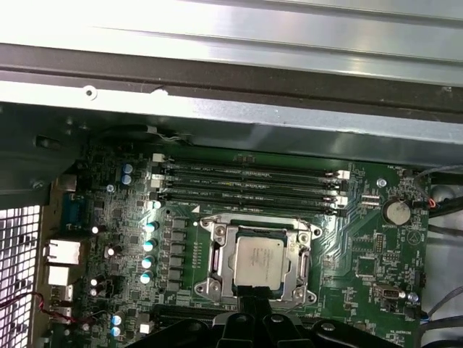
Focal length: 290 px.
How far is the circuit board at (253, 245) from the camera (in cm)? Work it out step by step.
True size ≈ 28.4 cm
Edge pixels: (91, 246), (425, 244)
Apparent size = sqrt((425 - 91)^2 + (246 - 244)^2) = 334 px
Distance = focal length * true size / apparent size = 290 * 28.4 / 334 = 24.7 cm
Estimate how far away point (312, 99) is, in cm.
9.4
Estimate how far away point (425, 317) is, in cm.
22.3
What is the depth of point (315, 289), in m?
0.242
